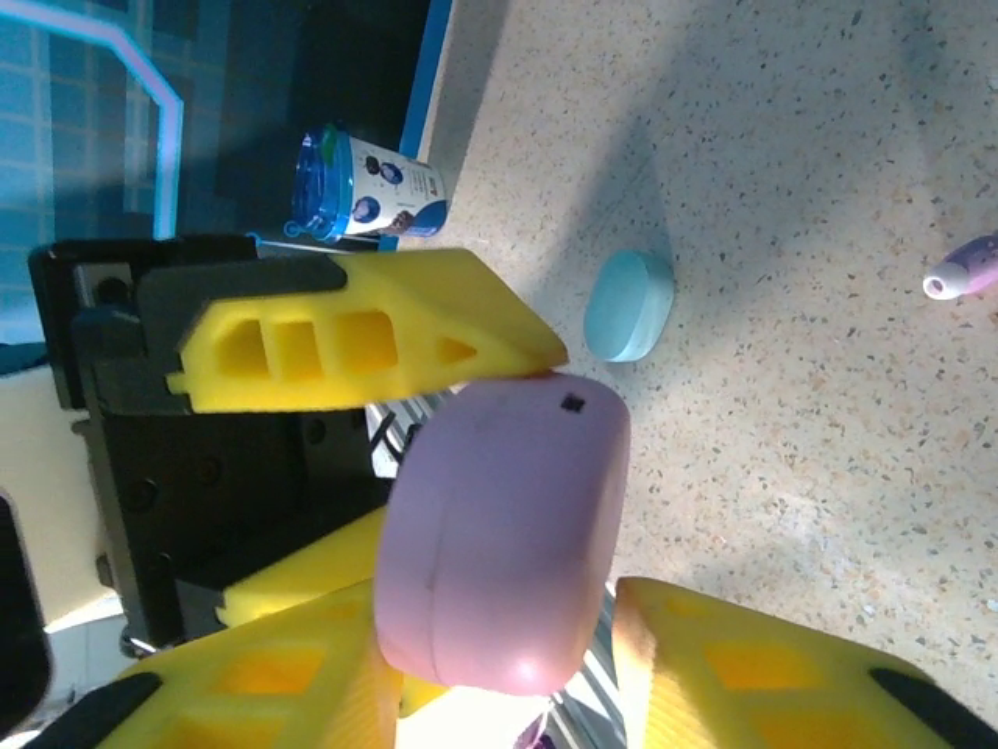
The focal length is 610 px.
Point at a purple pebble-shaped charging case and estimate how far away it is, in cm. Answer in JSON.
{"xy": [507, 531], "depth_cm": 7.1}
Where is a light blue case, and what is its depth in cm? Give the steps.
Pixel: (630, 305)
Opposite edges: (608, 361), (649, 251)
Size in the image = √((649 − 608)² + (361 − 251)²) = 117 px
Physical size ≈ 6.0 cm
Depth = focal length × physical size ÷ size in the image = 610 × 6.0 ÷ 117 = 31.3 cm
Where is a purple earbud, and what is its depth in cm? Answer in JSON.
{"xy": [967, 269], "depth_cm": 19.4}
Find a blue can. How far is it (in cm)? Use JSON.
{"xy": [371, 191], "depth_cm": 48.5}
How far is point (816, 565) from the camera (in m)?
0.250
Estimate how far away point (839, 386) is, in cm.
24.4
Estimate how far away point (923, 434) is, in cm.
21.8
